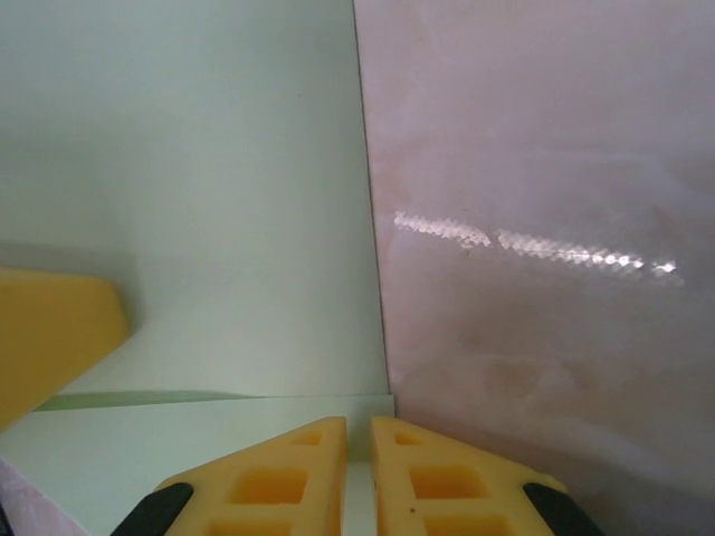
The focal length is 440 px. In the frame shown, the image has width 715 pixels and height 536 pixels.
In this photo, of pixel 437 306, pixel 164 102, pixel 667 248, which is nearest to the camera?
pixel 667 248

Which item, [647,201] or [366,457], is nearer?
[647,201]

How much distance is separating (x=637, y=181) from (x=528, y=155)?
0.017m

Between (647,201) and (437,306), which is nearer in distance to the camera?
(647,201)

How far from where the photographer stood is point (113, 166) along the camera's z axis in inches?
4.36

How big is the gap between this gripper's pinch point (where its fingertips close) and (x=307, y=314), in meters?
0.029

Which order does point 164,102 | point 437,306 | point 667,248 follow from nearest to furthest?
1. point 667,248
2. point 437,306
3. point 164,102

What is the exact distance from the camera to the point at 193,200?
10.7cm

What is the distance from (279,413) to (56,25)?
0.116m

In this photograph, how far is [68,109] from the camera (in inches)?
4.42

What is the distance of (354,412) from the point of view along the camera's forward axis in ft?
0.320

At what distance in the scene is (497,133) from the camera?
0.075 m

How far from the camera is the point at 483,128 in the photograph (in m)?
0.077

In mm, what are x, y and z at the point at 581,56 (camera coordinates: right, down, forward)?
(34, -33, 66)

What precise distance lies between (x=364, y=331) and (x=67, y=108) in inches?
3.77

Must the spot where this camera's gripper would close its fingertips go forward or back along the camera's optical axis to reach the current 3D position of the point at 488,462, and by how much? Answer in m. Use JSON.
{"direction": "back", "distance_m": 0.024}

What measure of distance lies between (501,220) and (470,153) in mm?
14

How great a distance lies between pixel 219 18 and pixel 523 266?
0.293ft

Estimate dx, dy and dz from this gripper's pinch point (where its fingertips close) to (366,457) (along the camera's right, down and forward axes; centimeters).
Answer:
(0.1, 0.6, 0.4)

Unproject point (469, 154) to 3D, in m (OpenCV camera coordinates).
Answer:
(0.020, -0.021, 0.079)

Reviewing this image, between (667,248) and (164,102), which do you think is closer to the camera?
(667,248)

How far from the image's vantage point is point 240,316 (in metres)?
0.106

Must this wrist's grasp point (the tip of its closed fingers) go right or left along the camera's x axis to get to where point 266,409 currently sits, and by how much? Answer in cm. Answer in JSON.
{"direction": "left", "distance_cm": 2.3}

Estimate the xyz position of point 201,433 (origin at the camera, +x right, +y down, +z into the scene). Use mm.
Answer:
(-39, 41, 110)

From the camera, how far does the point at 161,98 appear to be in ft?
0.349

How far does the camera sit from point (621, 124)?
63 mm

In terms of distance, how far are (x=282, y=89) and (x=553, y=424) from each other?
0.086 meters
